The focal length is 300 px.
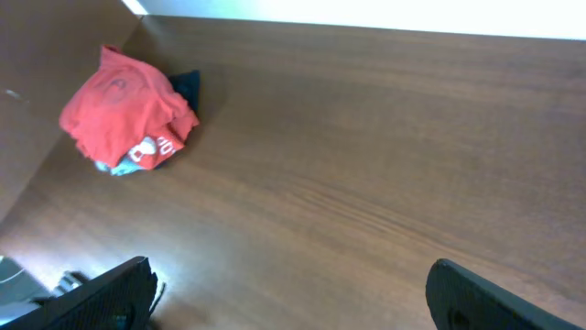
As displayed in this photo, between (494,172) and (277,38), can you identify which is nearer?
(494,172)

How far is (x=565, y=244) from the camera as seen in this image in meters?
0.40

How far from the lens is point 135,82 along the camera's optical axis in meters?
0.64

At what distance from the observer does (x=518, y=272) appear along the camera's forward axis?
40.1cm

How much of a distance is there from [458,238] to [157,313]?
53.6cm

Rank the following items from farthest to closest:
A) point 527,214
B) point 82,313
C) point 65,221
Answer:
1. point 65,221
2. point 527,214
3. point 82,313

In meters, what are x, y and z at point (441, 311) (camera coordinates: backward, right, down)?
(-0.087, 0.045, 0.044)

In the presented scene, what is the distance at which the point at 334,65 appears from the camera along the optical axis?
2.127 ft

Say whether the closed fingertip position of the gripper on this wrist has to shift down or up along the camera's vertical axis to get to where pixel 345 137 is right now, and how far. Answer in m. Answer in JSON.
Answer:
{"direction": "up", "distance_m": 0.085}

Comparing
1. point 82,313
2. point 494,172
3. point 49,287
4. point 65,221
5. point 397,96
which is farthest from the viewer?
point 65,221

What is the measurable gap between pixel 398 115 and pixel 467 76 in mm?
141

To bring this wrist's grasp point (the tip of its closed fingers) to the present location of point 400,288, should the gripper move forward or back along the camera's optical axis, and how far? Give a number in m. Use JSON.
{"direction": "forward", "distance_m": 0.343}

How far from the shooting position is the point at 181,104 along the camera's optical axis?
650 mm

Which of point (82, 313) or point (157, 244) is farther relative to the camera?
point (157, 244)

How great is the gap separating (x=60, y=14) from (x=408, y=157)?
0.97 metres

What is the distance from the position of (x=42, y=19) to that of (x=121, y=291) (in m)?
1.01

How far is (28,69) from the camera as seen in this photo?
77.8 cm

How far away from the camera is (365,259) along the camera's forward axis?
0.47 meters

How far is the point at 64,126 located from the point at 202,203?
37.1 cm

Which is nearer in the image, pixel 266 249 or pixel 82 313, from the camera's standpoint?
pixel 82 313

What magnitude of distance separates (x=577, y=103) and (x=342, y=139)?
0.37m

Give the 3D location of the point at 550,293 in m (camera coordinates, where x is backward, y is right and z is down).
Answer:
(-0.382, 0.337, 0.168)

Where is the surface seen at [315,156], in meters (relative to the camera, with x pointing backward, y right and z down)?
(-0.573, 0.048, -0.015)

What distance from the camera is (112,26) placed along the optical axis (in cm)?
92.2

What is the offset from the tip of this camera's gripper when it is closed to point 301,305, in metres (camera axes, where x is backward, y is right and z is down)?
(-0.378, 0.018, 0.191)

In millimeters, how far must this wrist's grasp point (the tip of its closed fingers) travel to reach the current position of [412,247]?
417

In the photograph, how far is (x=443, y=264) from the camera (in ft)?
0.29
